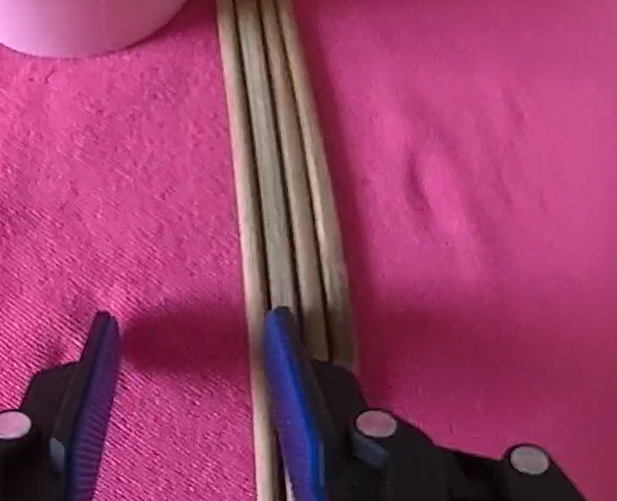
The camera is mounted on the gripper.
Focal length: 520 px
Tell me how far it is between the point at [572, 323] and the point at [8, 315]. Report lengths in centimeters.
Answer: 16.7 centimeters
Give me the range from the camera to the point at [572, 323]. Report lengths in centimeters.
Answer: 15.6 centimeters
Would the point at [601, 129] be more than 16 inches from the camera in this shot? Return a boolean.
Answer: false
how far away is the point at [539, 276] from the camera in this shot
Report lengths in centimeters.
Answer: 15.5 centimeters
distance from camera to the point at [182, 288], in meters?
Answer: 0.125 meters
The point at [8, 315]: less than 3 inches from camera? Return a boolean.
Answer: false
